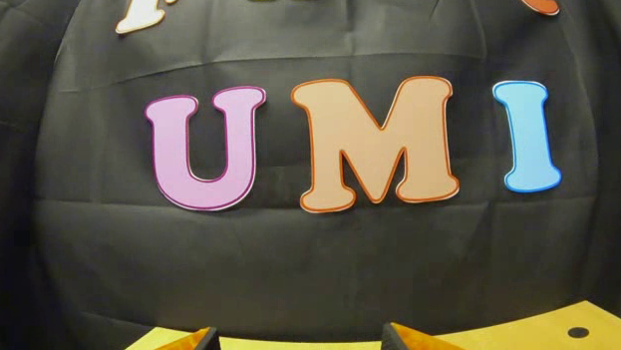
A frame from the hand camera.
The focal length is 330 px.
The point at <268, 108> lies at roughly 24.6in from the camera.
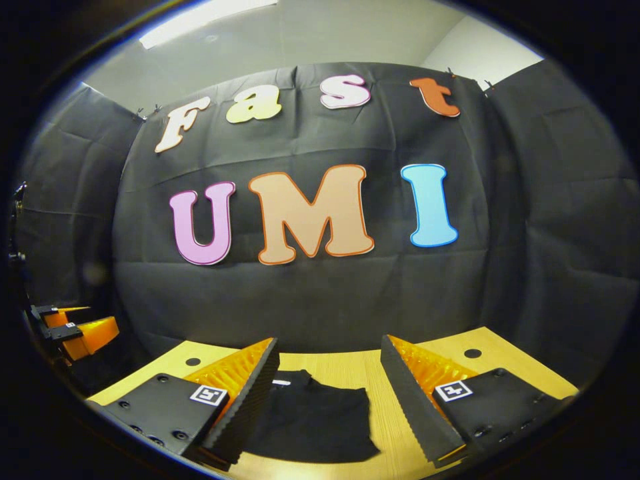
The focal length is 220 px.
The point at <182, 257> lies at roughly 26.7in from the camera.
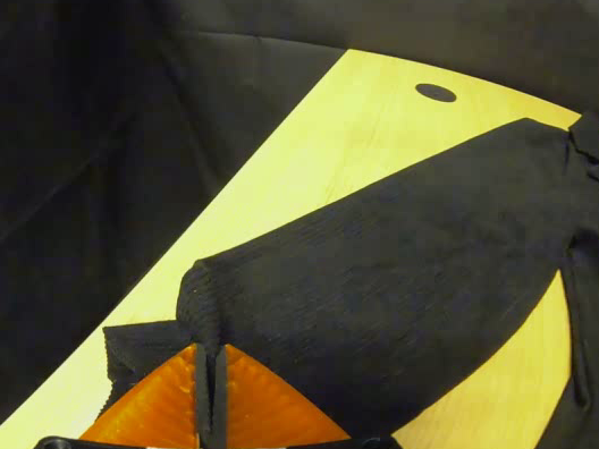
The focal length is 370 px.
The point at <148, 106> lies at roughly 24.0in from the camera.
